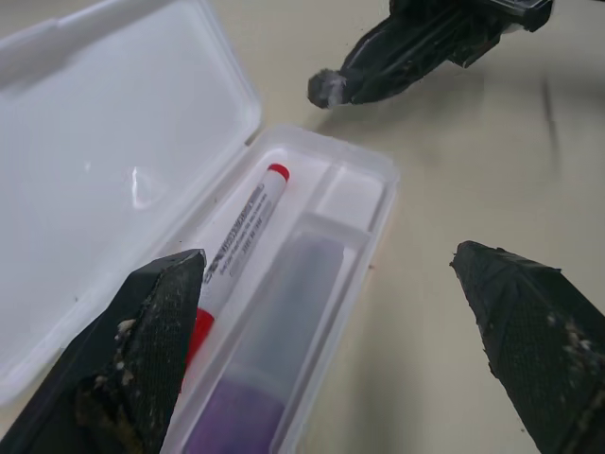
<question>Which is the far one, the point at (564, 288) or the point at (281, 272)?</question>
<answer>the point at (281, 272)</answer>
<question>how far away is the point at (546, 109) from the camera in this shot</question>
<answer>0.275m</answer>
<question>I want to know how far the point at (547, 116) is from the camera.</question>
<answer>0.271m</answer>
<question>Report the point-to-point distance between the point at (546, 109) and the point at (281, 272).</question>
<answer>0.240m</answer>
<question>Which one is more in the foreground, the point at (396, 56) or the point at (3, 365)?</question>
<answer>the point at (3, 365)</answer>
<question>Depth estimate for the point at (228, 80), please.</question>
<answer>0.214m</answer>
